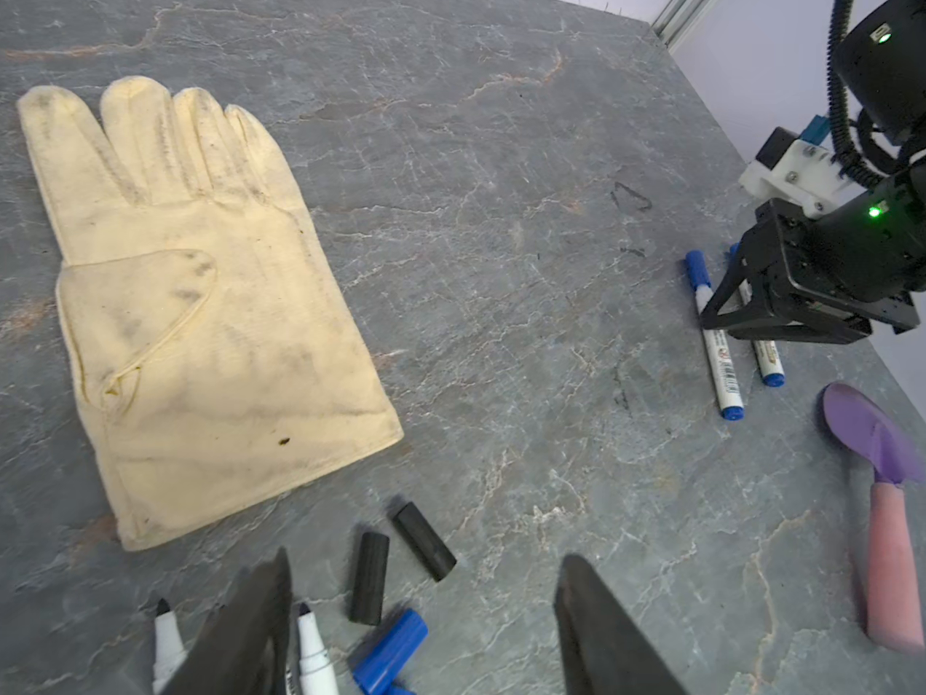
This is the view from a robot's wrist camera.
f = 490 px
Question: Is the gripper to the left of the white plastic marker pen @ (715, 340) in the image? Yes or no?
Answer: yes

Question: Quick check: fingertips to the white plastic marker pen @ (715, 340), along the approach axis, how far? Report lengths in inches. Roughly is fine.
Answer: 11 in

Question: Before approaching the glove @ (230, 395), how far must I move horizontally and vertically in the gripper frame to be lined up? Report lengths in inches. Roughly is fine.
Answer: left: 3 in / down: 2 in

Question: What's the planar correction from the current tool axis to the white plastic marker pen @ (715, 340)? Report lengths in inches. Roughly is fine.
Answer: right: 10 in / down: 4 in

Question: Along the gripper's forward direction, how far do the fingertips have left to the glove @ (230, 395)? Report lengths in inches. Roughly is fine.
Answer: 5 in

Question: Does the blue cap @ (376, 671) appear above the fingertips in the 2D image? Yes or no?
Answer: no

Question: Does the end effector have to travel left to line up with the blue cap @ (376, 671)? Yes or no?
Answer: yes

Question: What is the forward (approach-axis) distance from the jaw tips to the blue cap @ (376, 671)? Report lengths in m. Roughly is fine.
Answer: 0.06 m

